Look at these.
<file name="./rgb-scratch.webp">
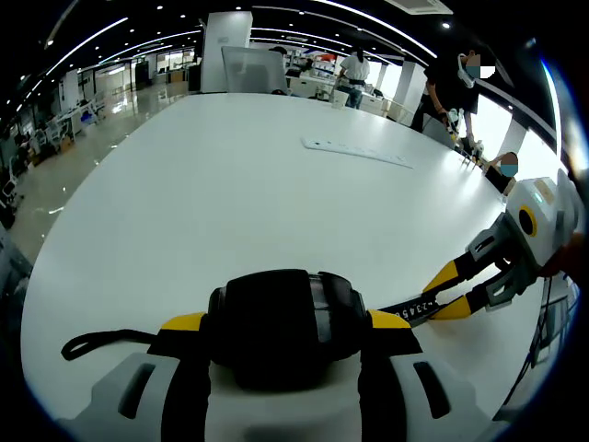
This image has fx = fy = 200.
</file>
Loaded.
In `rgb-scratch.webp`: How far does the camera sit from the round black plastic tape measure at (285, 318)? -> 6.8 cm
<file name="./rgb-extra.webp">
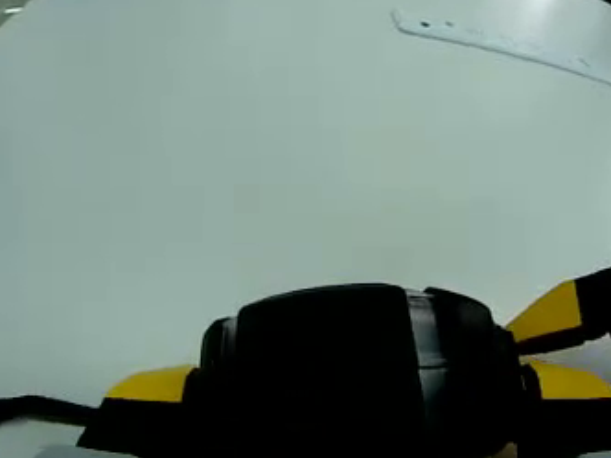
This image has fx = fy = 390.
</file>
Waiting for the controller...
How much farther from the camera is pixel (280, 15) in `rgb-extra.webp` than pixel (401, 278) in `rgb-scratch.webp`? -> 14.0 cm
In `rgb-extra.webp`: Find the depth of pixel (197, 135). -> 22.4 cm
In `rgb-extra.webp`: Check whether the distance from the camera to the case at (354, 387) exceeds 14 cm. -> No
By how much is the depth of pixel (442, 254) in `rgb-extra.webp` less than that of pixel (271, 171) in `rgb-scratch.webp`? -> 9.5 cm
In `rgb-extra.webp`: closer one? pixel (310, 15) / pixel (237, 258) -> Pixel (237, 258)
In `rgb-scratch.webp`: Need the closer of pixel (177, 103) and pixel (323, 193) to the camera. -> Pixel (323, 193)
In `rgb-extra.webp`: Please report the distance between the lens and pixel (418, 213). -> 20.4 cm
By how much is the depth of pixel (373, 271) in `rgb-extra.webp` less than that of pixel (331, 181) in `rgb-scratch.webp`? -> 11.1 cm
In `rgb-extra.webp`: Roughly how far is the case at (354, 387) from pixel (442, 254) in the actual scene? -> 13.5 cm
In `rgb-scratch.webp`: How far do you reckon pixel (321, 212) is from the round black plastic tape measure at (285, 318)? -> 18.4 cm
